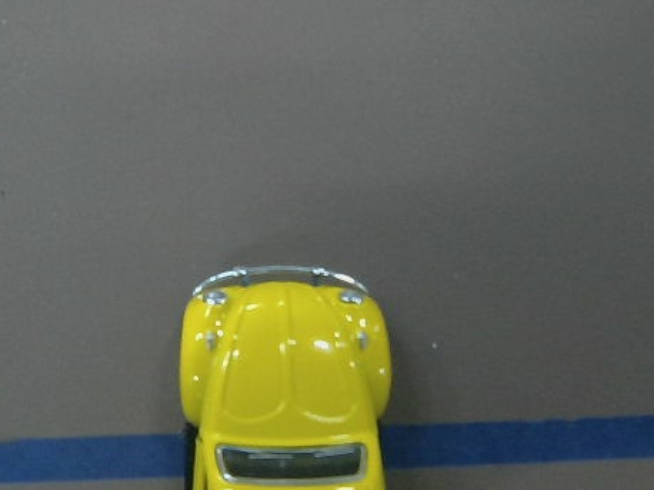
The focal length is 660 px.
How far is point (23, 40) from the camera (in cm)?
19.4
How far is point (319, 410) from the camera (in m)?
0.130
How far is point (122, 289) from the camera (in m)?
0.176
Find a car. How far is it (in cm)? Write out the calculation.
Pixel: (284, 375)
Edges: (180, 395), (389, 395)
Span in pixels = 389 - 180 = 209 px
Actual span ≈ 4.4 cm
Distance from the camera = focal length * actual span / span in pixels = 660 * 4.4 / 209 = 13.9 cm
